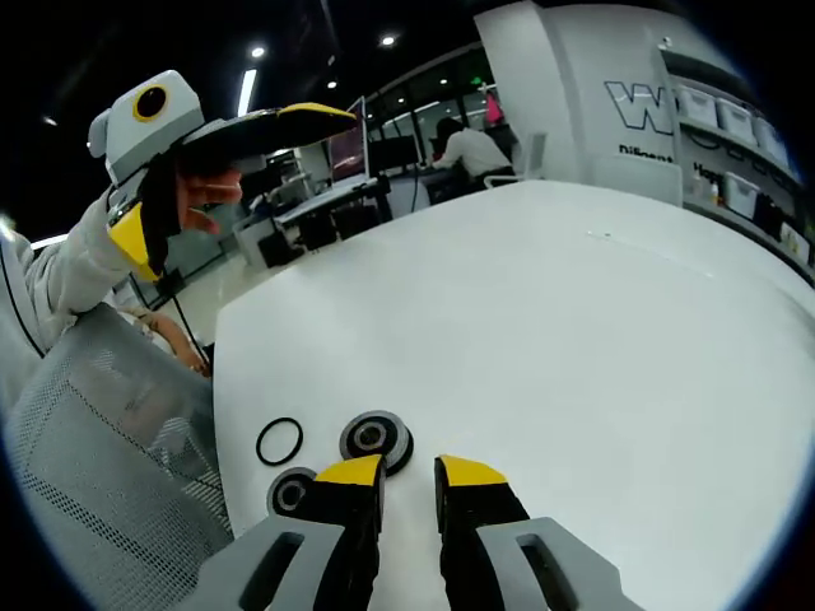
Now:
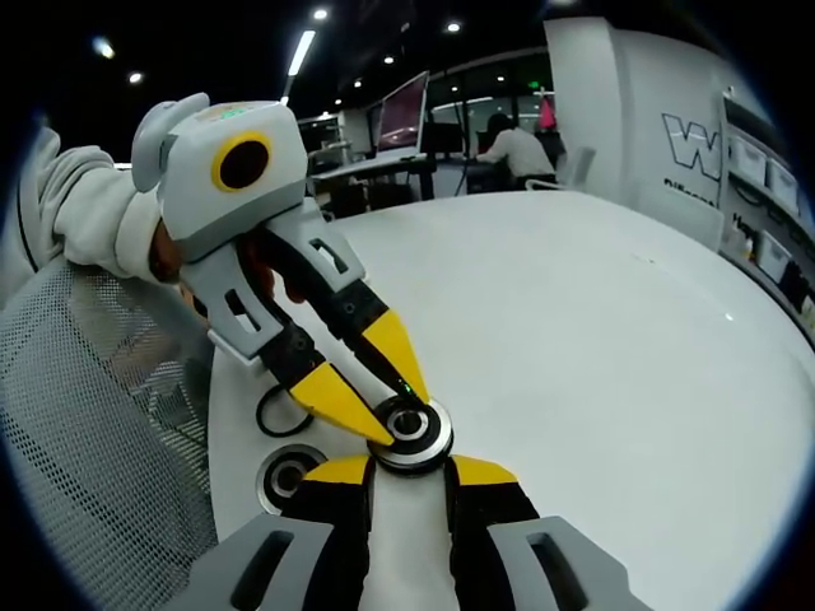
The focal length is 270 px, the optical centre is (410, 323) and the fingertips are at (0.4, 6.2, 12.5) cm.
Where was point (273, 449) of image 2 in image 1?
[278, 476]
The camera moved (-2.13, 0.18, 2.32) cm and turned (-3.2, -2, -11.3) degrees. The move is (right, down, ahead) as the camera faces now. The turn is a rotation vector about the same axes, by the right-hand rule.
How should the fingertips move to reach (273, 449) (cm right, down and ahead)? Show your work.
Same point in image 1: (278, 476)
Lens distortion: too large to triangulate
Depth ≈ 13.1 cm
Right of the camera ≈ -8.1 cm
Down from the camera ≈ 7.5 cm
From the fingertips = (right, down, depth) − fingertips = (-8.1, 7.5, 13.1) − (0.4, 6.2, 12.5) = (-8.5, 1.3, 0.6) cm
Between the fingers? no
